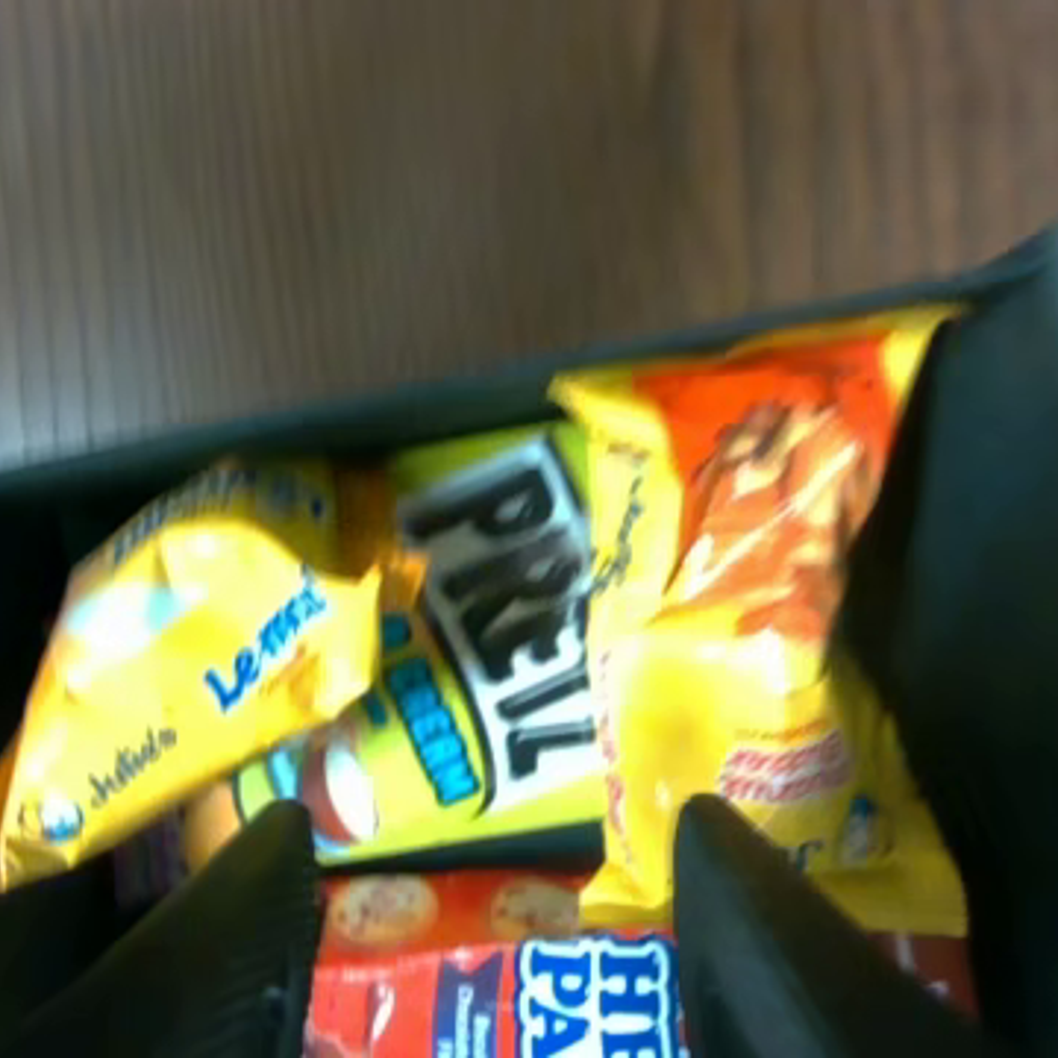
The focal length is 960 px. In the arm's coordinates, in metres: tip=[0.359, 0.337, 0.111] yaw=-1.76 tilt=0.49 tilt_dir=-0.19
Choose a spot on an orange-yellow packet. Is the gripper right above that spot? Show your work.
Orange-yellow packet: pixel (742, 436)
Where the gripper would land: (481, 739)
Offset right in the image ≈ 0.040 m
Offset up in the image ≈ 0.052 m
Image right, in the arm's axes = (cos(yaw), sin(yaw)) = (cos(-1.76), sin(-1.76)) = (-0.188, -0.982)
Image up, in the arm's axes = (-sin(yaw), cos(yaw)) = (0.982, -0.188)
Move = offset right * image right + offset up * image up = 0.040 * (-0.188, -0.982) + 0.052 * (0.982, -0.188) = (0.044, -0.049) m
Goal = tip + move = (0.359, 0.337) + (0.044, -0.049) = (0.403, 0.288) m
Distance to move = sqrt(0.044^2 + (-0.049)^2) = 0.066 m
Lined up (within 0.02 m)? 0.066 >= 0.02, so no
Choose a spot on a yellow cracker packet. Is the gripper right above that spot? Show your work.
Yellow cracker packet: pixel (213, 645)
Where the gripper would land: (481, 739)
Offset right in the image ≈ -0.039 m
Offset up in the image ≈ 0.020 m
Image right, in the arm's axes = (cos(yaw), sin(yaw)) = (cos(-1.76), sin(-1.76)) = (-0.188, -0.982)
Image up, in the arm's axes = (-sin(yaw), cos(yaw)) = (0.982, -0.188)
Move = offset right * image right + offset up * image up = -0.039 * (-0.188, -0.982) + 0.020 * (0.982, -0.188) = (0.027, 0.035) m
Goal = tip + move = (0.359, 0.337) + (0.027, 0.035) = (0.386, 0.372) m
Distance to move = sqrt(0.027^2 + 0.035^2) = 0.044 m
Lined up (within 0.02 m)? 0.044 >= 0.02, so no
